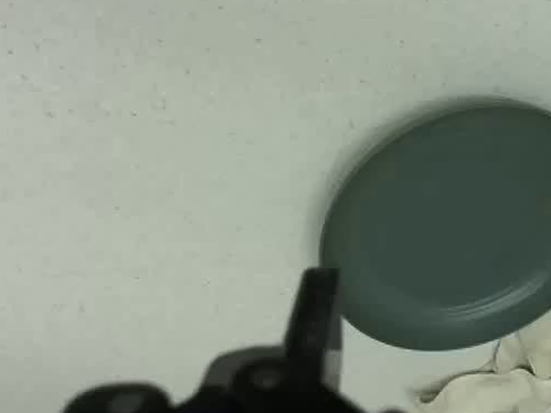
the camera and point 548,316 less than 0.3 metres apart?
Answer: no
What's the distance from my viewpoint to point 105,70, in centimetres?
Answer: Estimated at 57.8 centimetres.
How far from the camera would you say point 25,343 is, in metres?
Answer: Approximately 0.711 metres.
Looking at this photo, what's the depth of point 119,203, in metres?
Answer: 0.641 metres or so.
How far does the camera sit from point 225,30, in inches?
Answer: 22.4 inches, roughly.
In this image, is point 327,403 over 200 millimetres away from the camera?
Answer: no
